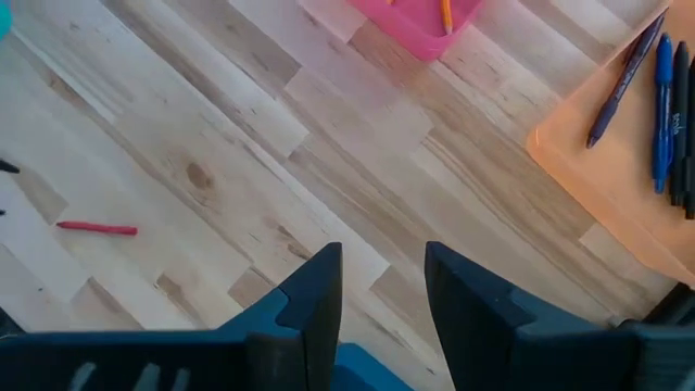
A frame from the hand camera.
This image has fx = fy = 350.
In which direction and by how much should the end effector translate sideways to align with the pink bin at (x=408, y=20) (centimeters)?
Should be 4 centimeters right.

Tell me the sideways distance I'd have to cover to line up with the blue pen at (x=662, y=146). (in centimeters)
It comes to 26 centimeters right.

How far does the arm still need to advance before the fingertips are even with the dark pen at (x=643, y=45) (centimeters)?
Close to 24 centimeters.

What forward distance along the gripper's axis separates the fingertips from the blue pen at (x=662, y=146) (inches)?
8 inches ahead.

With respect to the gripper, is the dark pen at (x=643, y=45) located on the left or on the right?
Right, no doubt.

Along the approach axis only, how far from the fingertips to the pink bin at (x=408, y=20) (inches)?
The pink bin at (x=408, y=20) is 11 inches ahead.

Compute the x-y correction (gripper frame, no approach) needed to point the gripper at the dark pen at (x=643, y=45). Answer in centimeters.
Move the gripper 25 centimeters right and 7 centimeters up.

